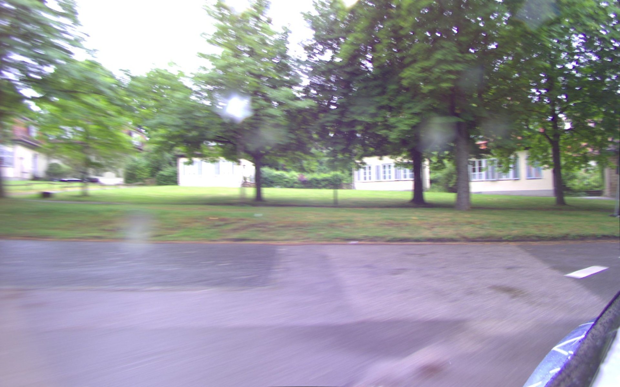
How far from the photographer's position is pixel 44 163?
1682 inches

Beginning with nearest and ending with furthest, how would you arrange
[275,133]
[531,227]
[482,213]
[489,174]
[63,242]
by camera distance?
[63,242] < [531,227] < [482,213] < [275,133] < [489,174]

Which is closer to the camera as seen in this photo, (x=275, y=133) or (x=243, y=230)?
(x=243, y=230)

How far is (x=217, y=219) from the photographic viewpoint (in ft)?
35.0

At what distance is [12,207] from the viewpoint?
11043 mm

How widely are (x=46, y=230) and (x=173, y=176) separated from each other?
29.7 metres

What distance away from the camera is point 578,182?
26676 mm

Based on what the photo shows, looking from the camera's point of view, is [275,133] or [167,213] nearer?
[167,213]

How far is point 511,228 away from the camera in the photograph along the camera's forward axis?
10.6 meters

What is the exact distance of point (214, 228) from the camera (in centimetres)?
1025

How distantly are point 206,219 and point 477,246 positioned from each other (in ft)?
27.3

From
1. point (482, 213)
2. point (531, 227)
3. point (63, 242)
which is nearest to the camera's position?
point (63, 242)

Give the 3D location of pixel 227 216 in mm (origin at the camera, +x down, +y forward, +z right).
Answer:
(860, 10850, -2646)

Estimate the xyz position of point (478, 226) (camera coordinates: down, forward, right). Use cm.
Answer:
(119, 1068, 576)

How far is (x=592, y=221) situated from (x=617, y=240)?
123cm

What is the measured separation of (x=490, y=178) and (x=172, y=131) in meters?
26.7

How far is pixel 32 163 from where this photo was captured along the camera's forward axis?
39.1 m

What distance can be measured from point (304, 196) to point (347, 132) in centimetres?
633

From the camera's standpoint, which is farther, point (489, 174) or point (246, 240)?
point (489, 174)

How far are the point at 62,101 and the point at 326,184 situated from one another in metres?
24.7

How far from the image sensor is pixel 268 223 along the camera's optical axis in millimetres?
10526

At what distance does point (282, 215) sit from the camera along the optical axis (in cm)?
1107

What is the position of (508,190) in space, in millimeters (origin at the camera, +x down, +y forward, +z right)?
(51, 28081, 17729)
